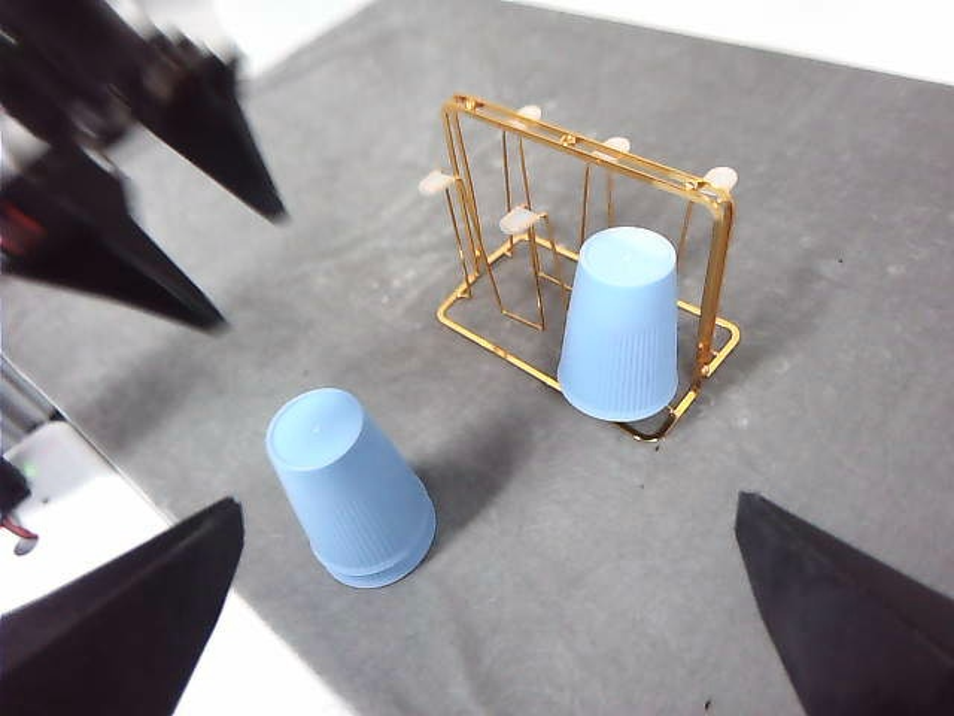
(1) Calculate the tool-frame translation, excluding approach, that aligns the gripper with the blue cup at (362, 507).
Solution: left: 7.3 centimeters, down: 15.0 centimeters
